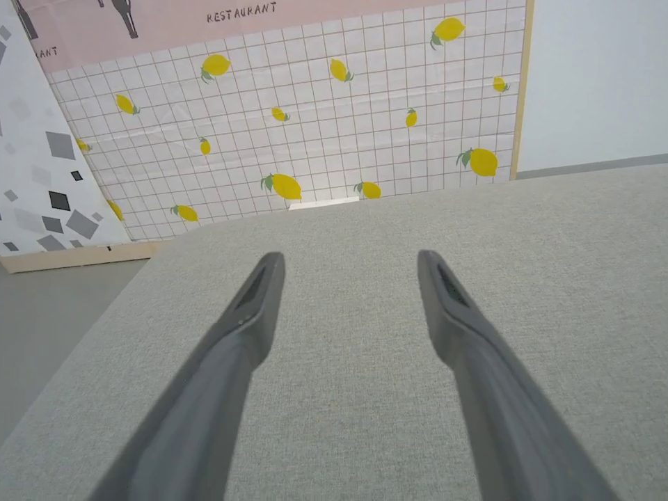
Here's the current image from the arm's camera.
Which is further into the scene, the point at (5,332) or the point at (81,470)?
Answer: point at (5,332)
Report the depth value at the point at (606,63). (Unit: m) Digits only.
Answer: 0.968
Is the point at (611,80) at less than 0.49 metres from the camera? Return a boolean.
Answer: false
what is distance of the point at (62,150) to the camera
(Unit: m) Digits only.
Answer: 0.986
